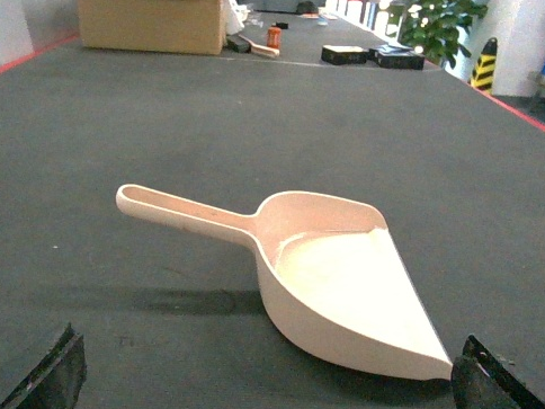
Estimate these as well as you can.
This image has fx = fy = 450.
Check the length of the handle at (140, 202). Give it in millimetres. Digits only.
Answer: 123
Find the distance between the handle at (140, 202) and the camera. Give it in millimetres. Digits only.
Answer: 404
